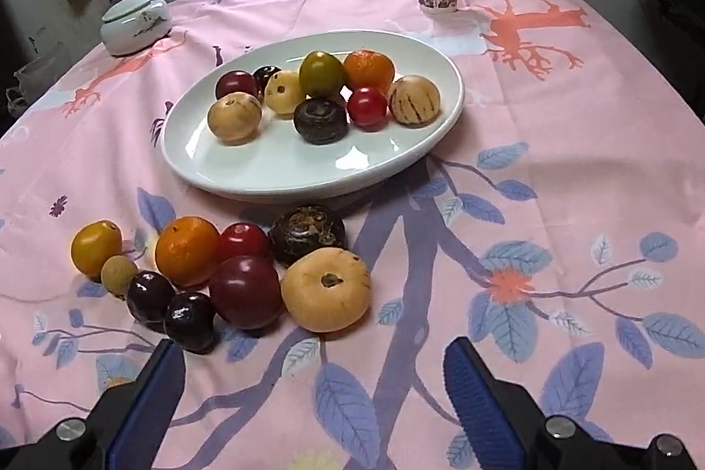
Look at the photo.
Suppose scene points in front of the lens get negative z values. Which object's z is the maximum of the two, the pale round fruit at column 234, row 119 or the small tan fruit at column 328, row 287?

the small tan fruit

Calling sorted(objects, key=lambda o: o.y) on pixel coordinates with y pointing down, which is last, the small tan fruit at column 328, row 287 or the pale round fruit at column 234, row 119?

the small tan fruit

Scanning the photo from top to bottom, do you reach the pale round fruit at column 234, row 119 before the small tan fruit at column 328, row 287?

yes

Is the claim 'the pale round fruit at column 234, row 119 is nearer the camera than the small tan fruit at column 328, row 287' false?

yes

